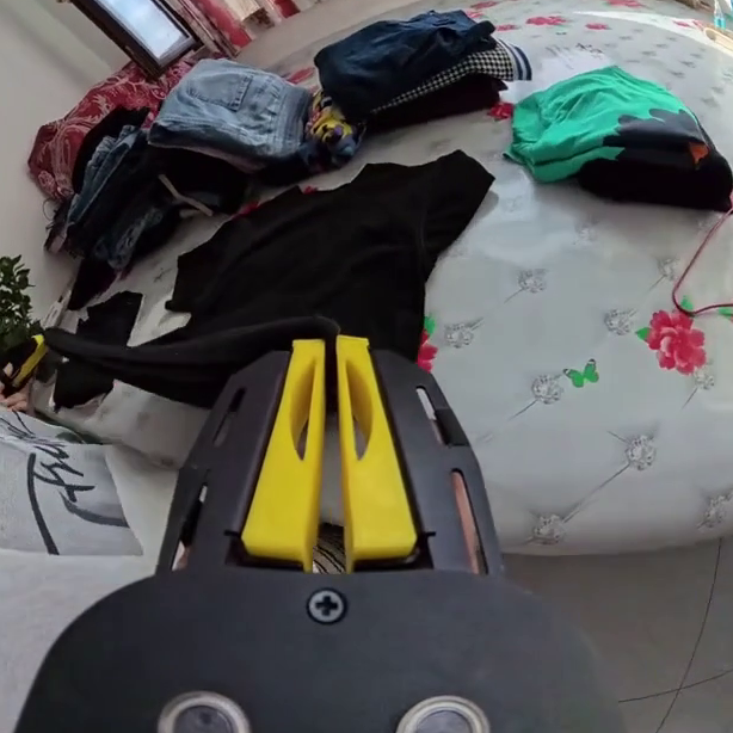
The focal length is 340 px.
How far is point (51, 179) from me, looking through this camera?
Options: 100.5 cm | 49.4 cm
100.5 cm
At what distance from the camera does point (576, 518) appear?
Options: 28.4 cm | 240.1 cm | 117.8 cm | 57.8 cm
28.4 cm
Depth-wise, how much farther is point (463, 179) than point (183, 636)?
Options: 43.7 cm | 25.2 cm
43.7 cm
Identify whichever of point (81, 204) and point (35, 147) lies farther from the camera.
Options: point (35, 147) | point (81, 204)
point (35, 147)
